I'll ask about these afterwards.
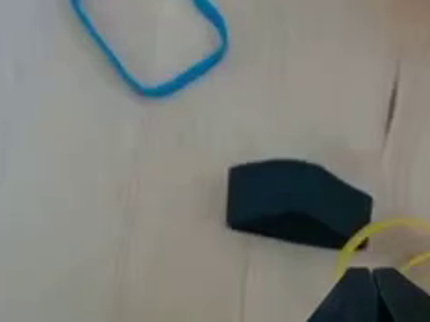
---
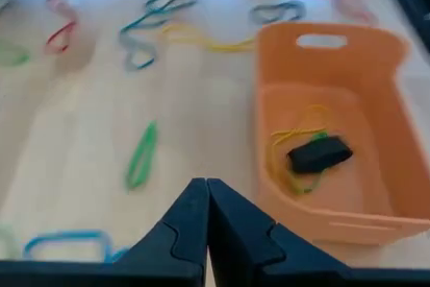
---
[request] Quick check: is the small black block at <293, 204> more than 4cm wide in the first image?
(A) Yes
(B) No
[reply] B
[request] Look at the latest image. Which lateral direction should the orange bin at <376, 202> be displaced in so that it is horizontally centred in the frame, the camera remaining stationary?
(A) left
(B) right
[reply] A
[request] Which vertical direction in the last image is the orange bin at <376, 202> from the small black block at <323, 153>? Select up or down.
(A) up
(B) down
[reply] B
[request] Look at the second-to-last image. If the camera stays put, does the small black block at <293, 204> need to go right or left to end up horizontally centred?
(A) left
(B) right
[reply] A
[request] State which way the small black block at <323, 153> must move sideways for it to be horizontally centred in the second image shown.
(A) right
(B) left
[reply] B
